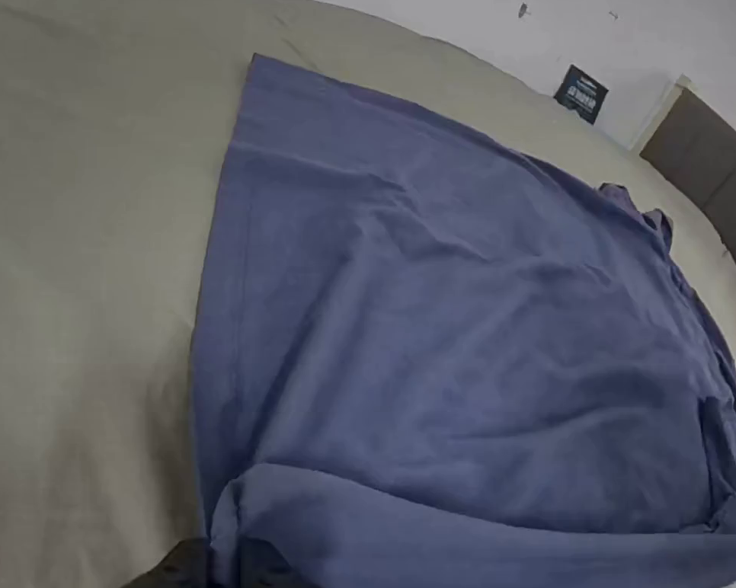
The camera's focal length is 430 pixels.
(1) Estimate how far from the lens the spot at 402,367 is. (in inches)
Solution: 8.1 inches
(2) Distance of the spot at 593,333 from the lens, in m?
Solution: 0.303 meters
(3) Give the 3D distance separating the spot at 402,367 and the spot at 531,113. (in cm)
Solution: 74.8 centimeters
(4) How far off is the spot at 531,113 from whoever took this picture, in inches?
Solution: 30.4 inches
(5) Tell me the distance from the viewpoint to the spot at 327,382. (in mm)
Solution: 182 millimeters
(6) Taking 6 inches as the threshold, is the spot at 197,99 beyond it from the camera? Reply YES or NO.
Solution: YES
